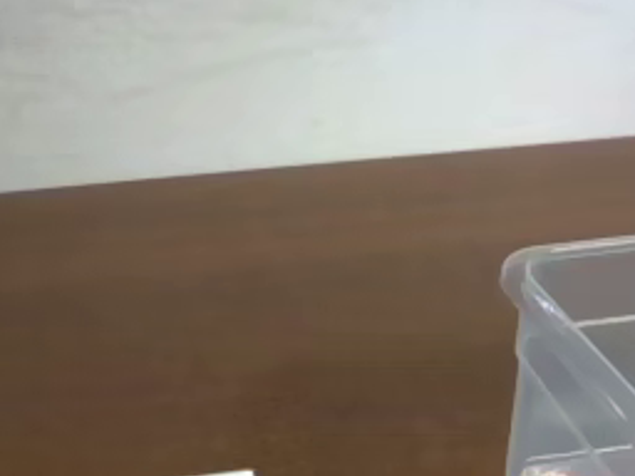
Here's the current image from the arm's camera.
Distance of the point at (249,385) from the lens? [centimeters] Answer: roughly 39.0 centimeters
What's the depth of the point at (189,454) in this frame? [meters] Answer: roughly 0.343 meters
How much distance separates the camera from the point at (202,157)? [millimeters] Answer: roughly 611 millimeters
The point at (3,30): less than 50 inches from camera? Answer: yep
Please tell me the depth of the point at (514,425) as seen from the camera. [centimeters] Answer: roughly 32.1 centimeters
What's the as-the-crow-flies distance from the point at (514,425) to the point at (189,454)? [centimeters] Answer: roughly 13.2 centimeters
